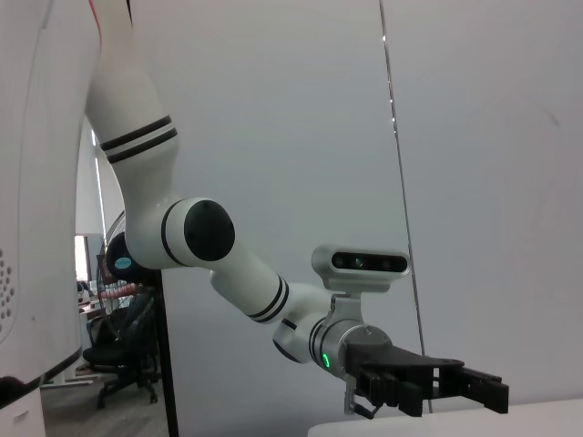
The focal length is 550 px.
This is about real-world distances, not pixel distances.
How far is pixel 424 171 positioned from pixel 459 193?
0.065 meters

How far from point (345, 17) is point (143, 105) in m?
0.448

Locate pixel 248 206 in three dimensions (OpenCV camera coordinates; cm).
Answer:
(-7.9, -2.2, 88.7)

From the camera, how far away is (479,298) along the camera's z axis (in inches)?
34.42

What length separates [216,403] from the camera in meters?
0.890

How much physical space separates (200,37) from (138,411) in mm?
2568

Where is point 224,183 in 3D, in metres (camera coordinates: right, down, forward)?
(-0.118, -0.059, 0.888)

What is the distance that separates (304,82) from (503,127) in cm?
31.8

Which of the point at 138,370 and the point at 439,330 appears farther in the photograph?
the point at 138,370

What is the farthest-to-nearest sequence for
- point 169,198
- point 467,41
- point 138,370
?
point 138,370, point 467,41, point 169,198

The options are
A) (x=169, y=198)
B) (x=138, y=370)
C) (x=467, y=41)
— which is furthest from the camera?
(x=138, y=370)

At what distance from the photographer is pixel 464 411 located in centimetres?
86.9

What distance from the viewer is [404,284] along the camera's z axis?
0.879 m

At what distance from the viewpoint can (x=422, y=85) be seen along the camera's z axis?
2.854ft

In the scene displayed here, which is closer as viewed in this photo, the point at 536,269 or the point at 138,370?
the point at 536,269

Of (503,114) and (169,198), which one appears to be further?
(503,114)

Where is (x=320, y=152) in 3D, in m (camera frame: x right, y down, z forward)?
(0.036, -0.108, 0.881)

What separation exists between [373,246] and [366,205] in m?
0.066

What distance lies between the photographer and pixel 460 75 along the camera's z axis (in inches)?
34.11

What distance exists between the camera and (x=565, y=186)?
0.862 metres

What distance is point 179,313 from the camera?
889 millimetres

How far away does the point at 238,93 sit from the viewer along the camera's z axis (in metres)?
0.886

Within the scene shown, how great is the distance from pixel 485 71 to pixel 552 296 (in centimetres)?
36.6
